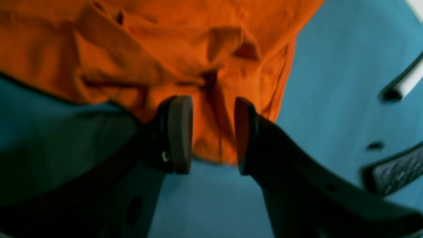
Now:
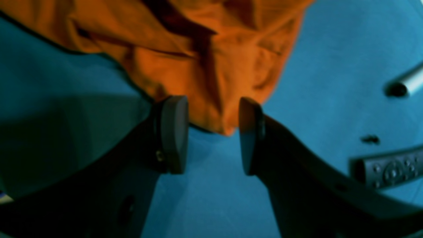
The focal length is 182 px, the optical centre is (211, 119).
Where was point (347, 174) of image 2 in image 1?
[357, 184]
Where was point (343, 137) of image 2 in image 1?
[350, 147]
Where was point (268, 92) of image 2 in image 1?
[273, 115]
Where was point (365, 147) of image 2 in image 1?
[372, 154]
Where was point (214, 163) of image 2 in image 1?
[230, 193]
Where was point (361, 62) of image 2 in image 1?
[354, 74]
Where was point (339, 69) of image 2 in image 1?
[335, 84]
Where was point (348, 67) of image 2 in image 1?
[343, 80]
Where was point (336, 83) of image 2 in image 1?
[335, 97]
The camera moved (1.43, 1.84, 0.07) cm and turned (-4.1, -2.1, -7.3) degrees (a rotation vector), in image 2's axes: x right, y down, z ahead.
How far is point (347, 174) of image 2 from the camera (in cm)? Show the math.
Same point in image 1: (357, 184)
Lens distortion: small
Corrected for the turn = (357, 184) rotated by (4.1, 2.1, 7.3) degrees = (355, 190)
Parallax in y = 190 - 174 = 16 px
Pixels from centre = 190 - 119 = 71 px
Depth = (focal length × move down - pixels from centre × move ahead) / parallax = (182 × 1.84 - 71 × 0.07) / 16 = (334.88 - 4.97) / 16 = 329.91 / 16 = 20.6 cm
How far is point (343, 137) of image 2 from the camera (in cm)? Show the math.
Same point in image 1: (350, 147)
Lens distortion: small
Corrected for the turn = (350, 147) rotated by (4.1, 2.1, 7.3) degrees = (355, 153)
Parallax in y = 153 - 137 = 16 px
Pixels from centre = 153 - 119 = 34 px
Depth = (focal length × move down - pixels from centre × move ahead) / parallax = (182 × 1.84 - 34 × 0.07) / 16 = (334.88 - 2.38) / 16 = 332.5 / 16 = 20.8 cm
